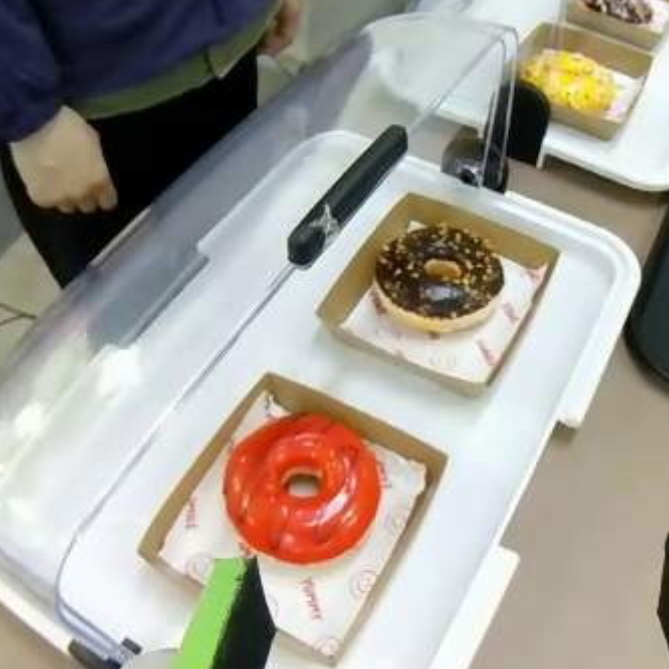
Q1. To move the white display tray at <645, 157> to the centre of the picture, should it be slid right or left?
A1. left

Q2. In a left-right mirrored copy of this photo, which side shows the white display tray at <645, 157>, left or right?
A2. left

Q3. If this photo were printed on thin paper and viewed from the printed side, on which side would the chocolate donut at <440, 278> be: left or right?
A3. right

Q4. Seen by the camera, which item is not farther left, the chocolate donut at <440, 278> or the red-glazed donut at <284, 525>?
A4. the chocolate donut

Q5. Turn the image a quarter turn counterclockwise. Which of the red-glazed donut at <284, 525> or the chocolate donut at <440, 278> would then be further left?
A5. the chocolate donut

